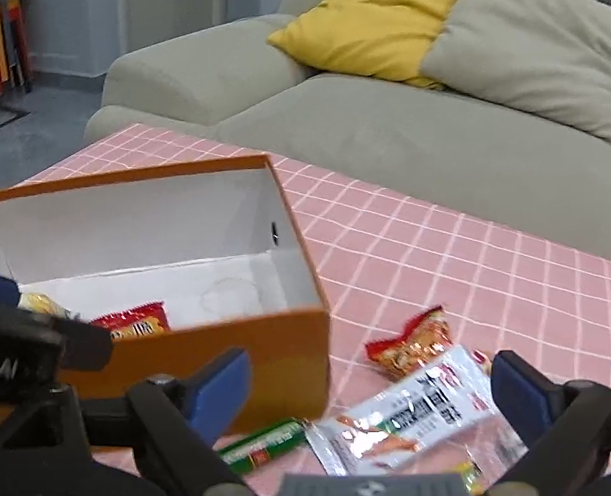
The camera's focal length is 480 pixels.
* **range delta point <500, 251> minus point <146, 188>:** 9 centimeters
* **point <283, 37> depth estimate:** 106 centimeters
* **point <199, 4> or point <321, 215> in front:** point <321, 215>
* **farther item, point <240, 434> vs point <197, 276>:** point <197, 276>
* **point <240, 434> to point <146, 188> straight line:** 24 centimeters
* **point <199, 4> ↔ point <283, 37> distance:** 201 centimeters
